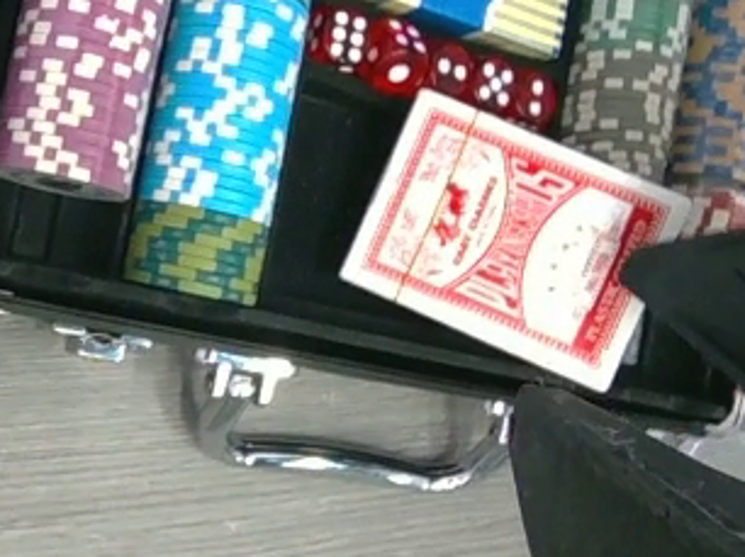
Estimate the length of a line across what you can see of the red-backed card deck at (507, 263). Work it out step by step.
Actual span ≈ 6.5 cm
Opposite edges: (475, 337), (559, 145)
Span in the image = √((559 - 475)² + (337 - 145)²) = 210 px
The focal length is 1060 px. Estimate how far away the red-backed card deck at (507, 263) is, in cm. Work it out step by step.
Distance from the camera = focal length · actual span / span in the image = 1060 · 6.5 / 210 = 32.8 cm
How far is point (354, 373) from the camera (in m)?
0.33
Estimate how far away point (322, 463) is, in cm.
34.8
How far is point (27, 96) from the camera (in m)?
0.28
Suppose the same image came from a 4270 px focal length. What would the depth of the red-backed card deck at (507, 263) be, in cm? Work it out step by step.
Distance from the camera = focal length · actual span / span in the image = 4270 · 6.5 / 210 = 132.2 cm
